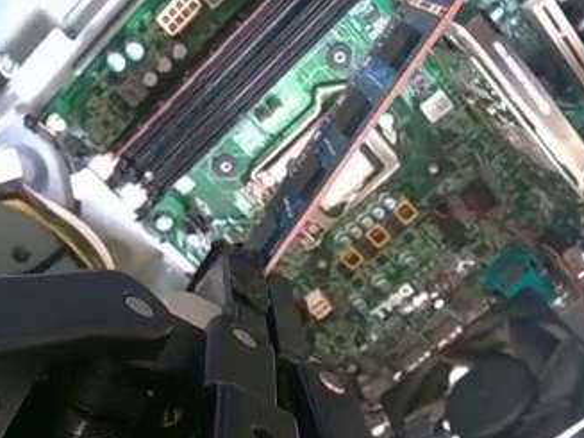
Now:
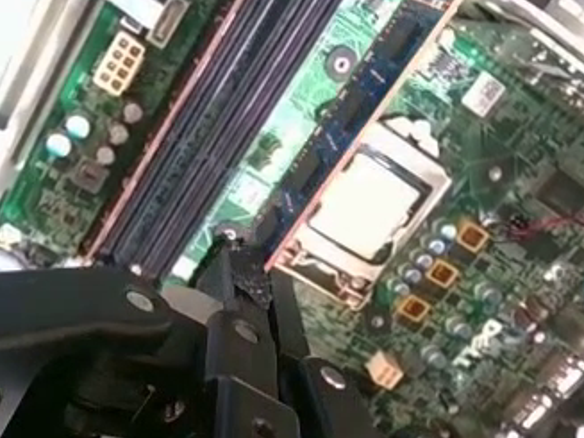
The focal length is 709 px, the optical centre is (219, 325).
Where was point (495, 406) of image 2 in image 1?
[396, 355]
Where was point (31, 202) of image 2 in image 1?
[79, 102]
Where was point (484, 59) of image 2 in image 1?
[443, 80]
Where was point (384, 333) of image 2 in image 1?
[324, 275]
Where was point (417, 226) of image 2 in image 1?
[367, 194]
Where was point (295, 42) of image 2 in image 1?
[310, 30]
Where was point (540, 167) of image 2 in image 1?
[466, 172]
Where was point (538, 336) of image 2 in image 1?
[437, 303]
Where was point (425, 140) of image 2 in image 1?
[387, 129]
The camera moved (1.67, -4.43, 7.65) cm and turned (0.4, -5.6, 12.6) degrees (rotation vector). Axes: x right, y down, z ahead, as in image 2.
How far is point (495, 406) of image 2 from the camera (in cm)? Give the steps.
Same point in image 1: (396, 355)
Lens distortion: small
With the camera's turn undone = (396, 355) rotated by (-0.4, 5.6, -12.6) degrees = (474, 313)
Parallax in y = 313 − 406 = -93 px
Pixels from centre = 313 − 325 = -12 px
Depth = (focal length × move down − pixels from centre × move ahead) ÷ parallax = (709 × (-4.43) − (-12) × 7.65) ÷ (-93) = (-3140.87 − (-91.8)) ÷ (-93) = -3049.07 ÷ (-93) = 32.8 cm
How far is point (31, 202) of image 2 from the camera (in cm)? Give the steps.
Same point in image 1: (79, 102)
Lens distortion: small
With the camera's turn undone = (79, 102) rotated by (-0.4, 5.6, -12.6) degrees = (106, 139)
Parallax in x = 106 − 31 = 75 px
Pixels from centre = 106 − 219 = -113 px
Depth = (focal length × move right − pixels from centre × move ahead) ÷ parallax = (709 × 1.67 − (-113) × 7.65) ÷ 75 = (1184.03 − (-864.45)) ÷ 75 = 2048.48 ÷ 75 = 27.3 cm
